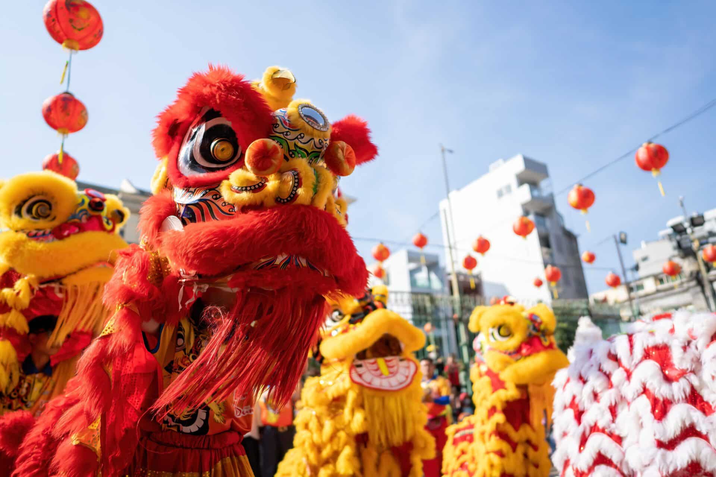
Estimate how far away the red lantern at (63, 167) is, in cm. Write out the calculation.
Opposite edges: (44, 159), (79, 171)
True size ≈ 30.9 cm
Size in the image = √((79 - 44)² + (171 - 159)²) = 37 px
Focal length ≈ 460 px
Distance from the camera = focal length · true size / size in the image = 460 · 30.9 / 37 = 384.2 cm
